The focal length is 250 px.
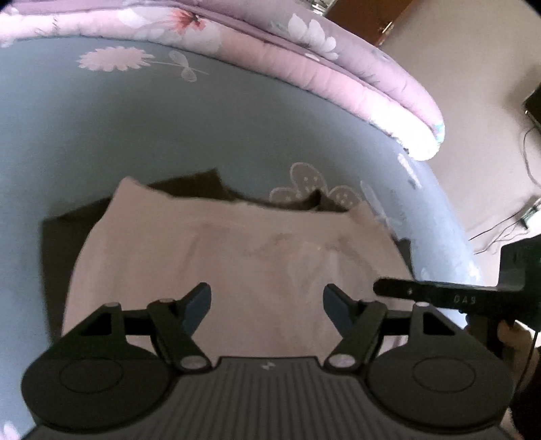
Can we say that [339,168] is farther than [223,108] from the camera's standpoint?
Yes

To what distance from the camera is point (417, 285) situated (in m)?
0.241

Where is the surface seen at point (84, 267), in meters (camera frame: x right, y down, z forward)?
(-0.130, 0.028, 0.143)

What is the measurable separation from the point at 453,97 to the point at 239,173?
168.9 cm

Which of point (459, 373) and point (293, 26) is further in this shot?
point (293, 26)

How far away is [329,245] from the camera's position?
0.925 ft

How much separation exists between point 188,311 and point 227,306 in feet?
0.279

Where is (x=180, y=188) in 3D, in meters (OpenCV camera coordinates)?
(-0.085, -0.039, 0.232)

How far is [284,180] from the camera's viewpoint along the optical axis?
0.338m

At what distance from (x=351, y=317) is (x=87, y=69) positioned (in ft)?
1.578

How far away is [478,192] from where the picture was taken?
3.413 feet

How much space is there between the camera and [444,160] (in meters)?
1.247

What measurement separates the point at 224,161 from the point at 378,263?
236 mm

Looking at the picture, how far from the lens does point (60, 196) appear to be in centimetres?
17.8

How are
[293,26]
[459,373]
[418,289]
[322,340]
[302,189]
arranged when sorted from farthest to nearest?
1. [293,26]
2. [302,189]
3. [418,289]
4. [322,340]
5. [459,373]

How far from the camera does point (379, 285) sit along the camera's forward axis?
26.3 centimetres

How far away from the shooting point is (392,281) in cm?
25.5

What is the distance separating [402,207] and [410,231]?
5.8cm

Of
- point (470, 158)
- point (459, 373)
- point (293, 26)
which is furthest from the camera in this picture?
point (470, 158)

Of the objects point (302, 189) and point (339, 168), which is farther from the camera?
point (339, 168)

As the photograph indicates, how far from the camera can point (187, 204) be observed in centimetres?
22.2

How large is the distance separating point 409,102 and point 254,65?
1.629 feet

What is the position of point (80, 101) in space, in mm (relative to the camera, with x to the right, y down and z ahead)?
(-254, -172, 238)
